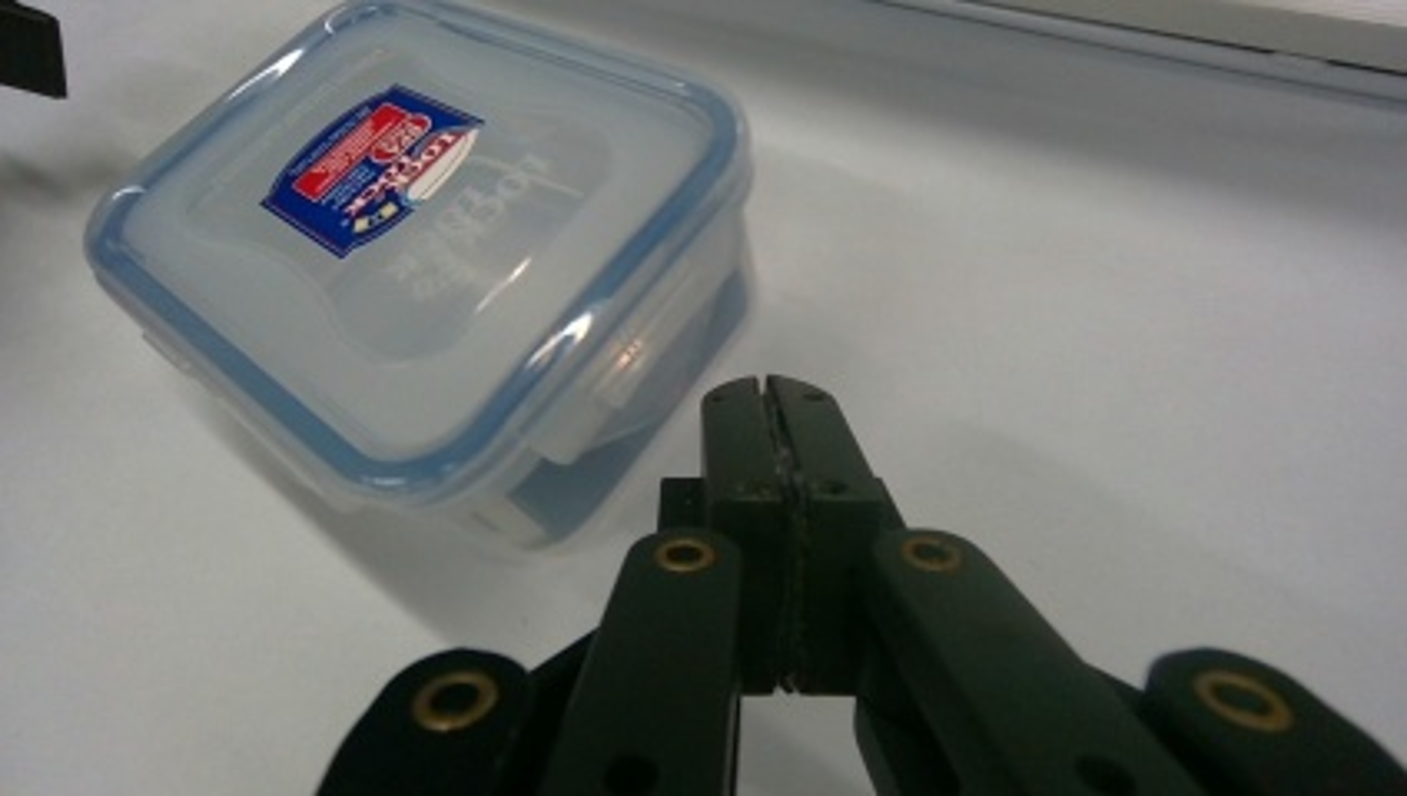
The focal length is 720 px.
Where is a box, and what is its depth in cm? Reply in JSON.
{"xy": [423, 250], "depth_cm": 12.3}
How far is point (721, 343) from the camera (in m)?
0.16
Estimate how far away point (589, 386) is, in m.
0.11
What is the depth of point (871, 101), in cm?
19.1
